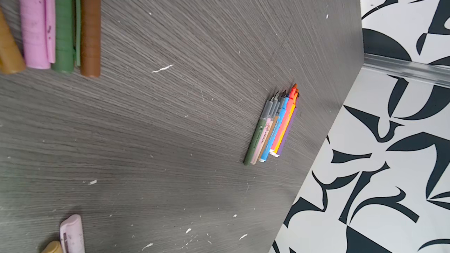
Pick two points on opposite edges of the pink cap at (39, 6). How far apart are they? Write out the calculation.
Actual span: about 1.8 cm
Edges: (20, 8), (54, 5)
Apparent span = sqrt((54 - 20)^2 + (8 - 5)^2) = 34 px
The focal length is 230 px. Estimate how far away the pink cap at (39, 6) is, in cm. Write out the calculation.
Distance from the camera = focal length * actual span / apparent span = 230 * 1.8 / 34 = 12.2 cm
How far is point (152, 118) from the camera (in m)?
0.23
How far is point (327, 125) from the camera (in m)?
0.70
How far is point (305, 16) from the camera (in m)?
0.37
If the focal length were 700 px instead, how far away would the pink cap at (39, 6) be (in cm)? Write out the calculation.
Distance from the camera = focal length * actual span / apparent span = 700 * 1.8 / 34 = 37.1 cm
